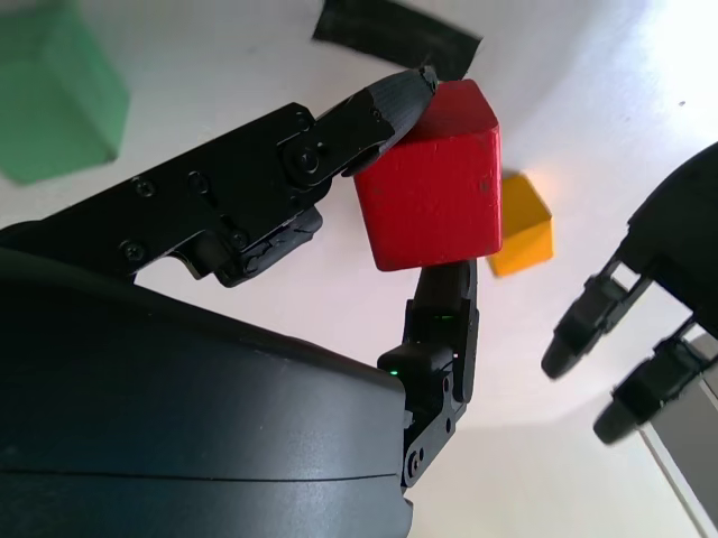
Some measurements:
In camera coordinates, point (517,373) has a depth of 611 millimeters.
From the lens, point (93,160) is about 183 millimeters away.
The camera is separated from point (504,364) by 575 millimeters.
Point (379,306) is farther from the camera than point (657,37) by 160 millimeters.
